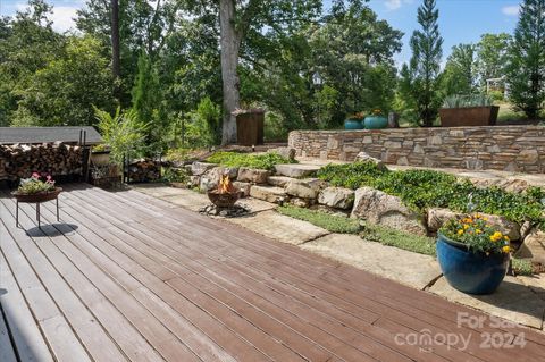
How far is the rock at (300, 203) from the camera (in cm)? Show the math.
Endpoints: (289, 200), (311, 205)
True span ≈ 35.1 cm
Span in the image = √((311 - 289)² + (205 - 200)²) = 23 px
Focal length ≈ 330 px
Distance from the camera = focal length × true span / span in the image = 330 × 35.1 / 23 = 503.6 cm
